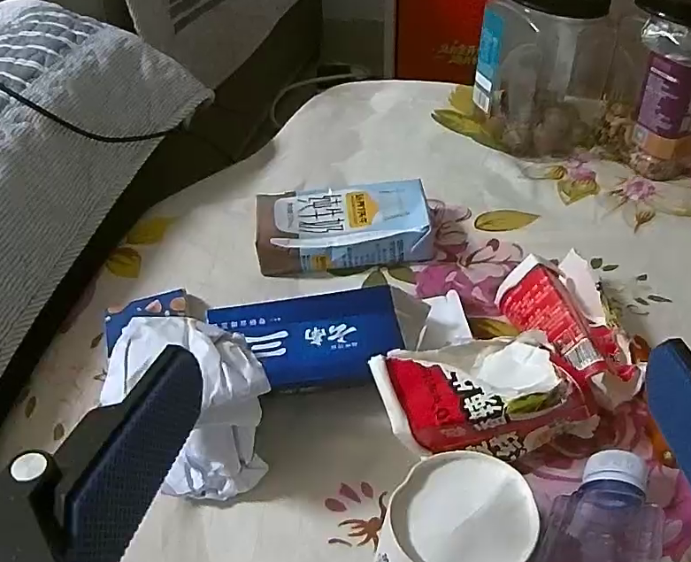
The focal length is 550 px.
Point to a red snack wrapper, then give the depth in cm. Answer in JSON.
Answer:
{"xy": [480, 399], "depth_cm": 22.9}

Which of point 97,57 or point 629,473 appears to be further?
point 97,57

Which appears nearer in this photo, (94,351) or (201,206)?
(94,351)

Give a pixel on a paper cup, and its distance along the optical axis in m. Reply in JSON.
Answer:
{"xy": [454, 534], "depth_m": 0.172}

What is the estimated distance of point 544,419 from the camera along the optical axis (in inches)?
9.28

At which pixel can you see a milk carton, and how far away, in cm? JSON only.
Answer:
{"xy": [346, 227], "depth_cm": 37.2}

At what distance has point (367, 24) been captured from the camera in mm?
1179

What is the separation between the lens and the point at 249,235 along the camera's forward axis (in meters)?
0.407

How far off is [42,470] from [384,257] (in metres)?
0.308

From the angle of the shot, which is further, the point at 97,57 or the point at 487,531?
the point at 97,57

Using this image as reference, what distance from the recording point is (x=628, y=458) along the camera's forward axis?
0.726ft

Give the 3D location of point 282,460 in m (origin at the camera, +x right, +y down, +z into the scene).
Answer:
(-0.035, 0.096, 0.279)

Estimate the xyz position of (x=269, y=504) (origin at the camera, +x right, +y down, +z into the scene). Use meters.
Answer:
(-0.041, 0.114, 0.261)

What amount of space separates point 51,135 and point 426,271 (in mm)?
290

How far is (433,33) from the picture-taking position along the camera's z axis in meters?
0.899

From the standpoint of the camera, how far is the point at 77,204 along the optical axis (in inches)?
14.35

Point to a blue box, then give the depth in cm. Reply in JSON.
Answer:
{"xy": [310, 347], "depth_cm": 28.8}

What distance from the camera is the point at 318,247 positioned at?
0.358 m

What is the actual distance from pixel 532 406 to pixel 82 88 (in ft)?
1.273

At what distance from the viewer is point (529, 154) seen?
45.8cm
